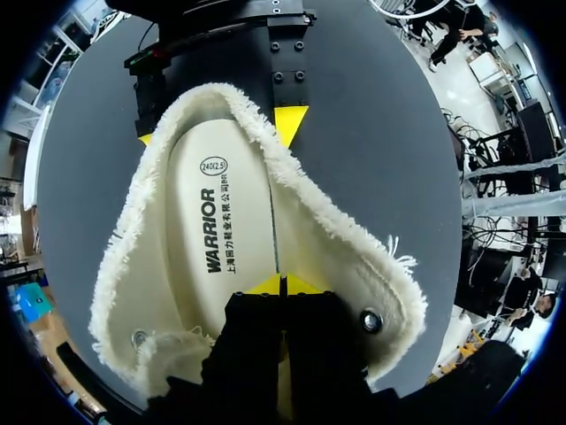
- quick q: point <151, 154> farther from cam than point <217, 266>?
- No
- How far is point <332, 153> to point <325, 189>?
- 2.9 cm
- please estimate depth for point <325, 189>
- 13.2 cm
- Please identify which of point <358, 67> and point <140, 181> is nearest the camera.
- Point <140, 181>
